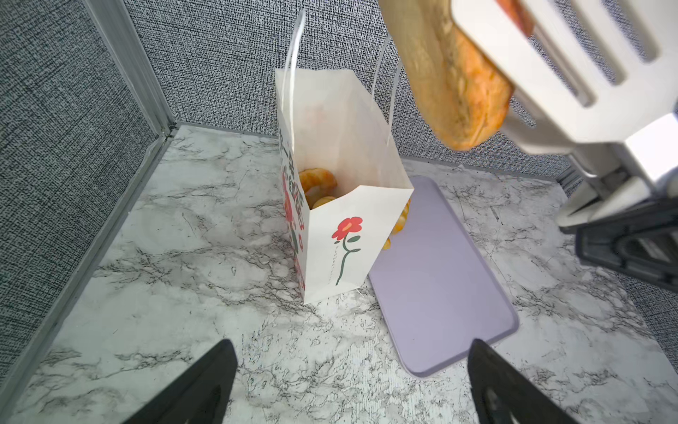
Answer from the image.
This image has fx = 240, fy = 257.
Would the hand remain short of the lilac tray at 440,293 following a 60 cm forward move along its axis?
No.
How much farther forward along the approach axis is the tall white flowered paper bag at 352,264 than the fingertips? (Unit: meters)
0.227 m ahead.
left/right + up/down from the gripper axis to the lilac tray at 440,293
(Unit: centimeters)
You'd move 18.5 cm right and 25.2 cm down.
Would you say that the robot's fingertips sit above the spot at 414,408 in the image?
Yes.
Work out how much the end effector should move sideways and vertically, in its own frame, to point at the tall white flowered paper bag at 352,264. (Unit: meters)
Go 0.009 m right and 0.131 m down.
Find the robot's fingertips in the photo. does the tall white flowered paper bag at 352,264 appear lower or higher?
The tall white flowered paper bag at 352,264 is higher in the photo.
